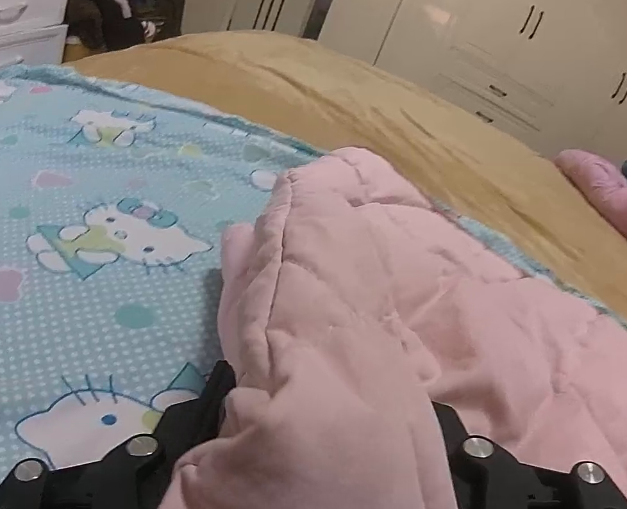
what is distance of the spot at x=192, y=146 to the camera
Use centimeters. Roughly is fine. 39 centimeters, roughly.
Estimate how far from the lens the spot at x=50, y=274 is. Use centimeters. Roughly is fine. Close to 21 centimeters.
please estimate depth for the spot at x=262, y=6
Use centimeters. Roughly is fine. Its depth is about 260 centimeters.
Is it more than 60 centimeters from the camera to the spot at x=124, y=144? Nope
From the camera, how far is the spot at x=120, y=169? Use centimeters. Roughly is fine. The depth is 32 centimeters.
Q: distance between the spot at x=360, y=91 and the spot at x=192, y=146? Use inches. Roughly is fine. About 27 inches, straight-line.
